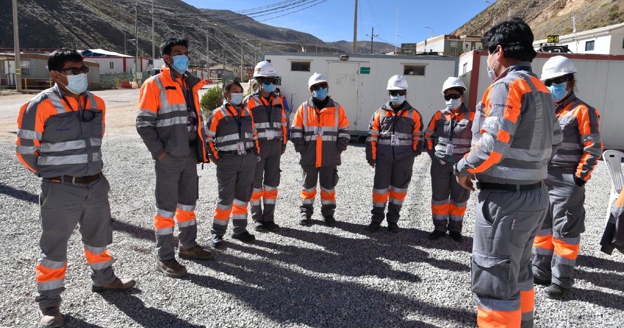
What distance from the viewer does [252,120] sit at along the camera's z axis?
184 inches

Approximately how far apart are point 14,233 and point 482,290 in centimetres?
490

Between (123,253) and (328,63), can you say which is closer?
(123,253)

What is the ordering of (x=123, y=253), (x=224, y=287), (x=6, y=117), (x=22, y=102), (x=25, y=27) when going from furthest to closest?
(x=25, y=27) > (x=22, y=102) > (x=6, y=117) > (x=123, y=253) > (x=224, y=287)

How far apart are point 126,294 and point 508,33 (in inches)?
136

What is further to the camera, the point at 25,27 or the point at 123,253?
the point at 25,27

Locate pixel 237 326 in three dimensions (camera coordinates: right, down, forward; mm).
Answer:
(-548, 1193, 2918)

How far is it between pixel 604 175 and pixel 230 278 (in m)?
8.84

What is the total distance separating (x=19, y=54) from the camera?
27812 mm

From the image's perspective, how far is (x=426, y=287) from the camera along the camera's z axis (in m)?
3.57

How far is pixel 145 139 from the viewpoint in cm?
359

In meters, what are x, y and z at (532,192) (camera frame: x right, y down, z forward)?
(1.32, 0.17, 2.38)

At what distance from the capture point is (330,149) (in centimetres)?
521

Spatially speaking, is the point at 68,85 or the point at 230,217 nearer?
the point at 68,85

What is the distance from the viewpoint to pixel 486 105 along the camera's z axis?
7.98 ft

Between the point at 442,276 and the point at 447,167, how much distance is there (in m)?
1.44

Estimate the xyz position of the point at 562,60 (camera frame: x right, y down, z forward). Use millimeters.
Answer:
(2317, -960, 3678)

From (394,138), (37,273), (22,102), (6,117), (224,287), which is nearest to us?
(37,273)

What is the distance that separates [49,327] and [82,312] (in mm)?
267

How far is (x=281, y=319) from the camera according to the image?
3016 millimetres

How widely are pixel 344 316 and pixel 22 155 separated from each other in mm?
2667

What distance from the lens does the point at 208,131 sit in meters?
4.49

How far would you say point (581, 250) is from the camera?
4.52m
